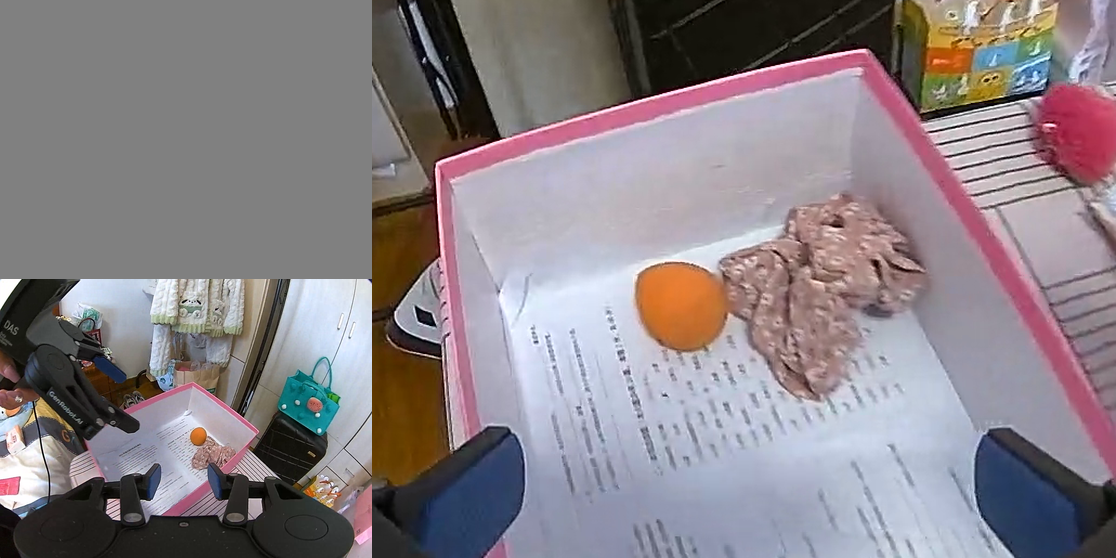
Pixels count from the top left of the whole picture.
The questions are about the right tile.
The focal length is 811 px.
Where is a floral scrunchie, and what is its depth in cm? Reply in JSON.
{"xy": [825, 277], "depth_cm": 35.0}
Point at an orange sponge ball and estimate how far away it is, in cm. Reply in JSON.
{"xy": [681, 306], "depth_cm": 37.7}
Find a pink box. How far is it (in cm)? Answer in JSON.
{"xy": [1009, 277], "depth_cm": 29.2}
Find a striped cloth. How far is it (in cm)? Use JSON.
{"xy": [997, 168], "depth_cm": 46.4}
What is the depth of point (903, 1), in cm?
131.9
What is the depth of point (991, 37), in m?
1.253
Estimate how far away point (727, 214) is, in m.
0.415
